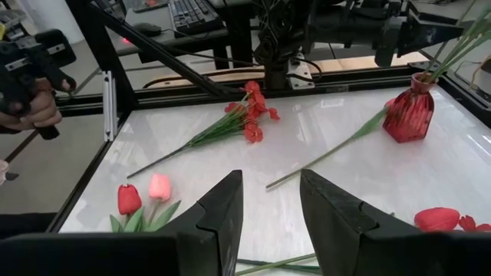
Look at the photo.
claw alignment to the red tulip at x=437, y=219 (cm; count right and down as positive)	21.2, 13.5
up-down alignment to the pink tulip at x=161, y=188, tool frame (cm; count down as positive)	15.0
the pink tulip at x=161, y=188 left-right relation to gripper	left
fingertip offset to the green leaf at x=132, y=226 (cm; use signs: + is right and down and forward)	-17.2, 17.7, 18.0
approach-axis distance from the gripper tips to the red tulip at x=437, y=219 (cm)	14.2
the pink tulip at x=161, y=188 offset from the gripper tips along pointing direction (cm)	23.4
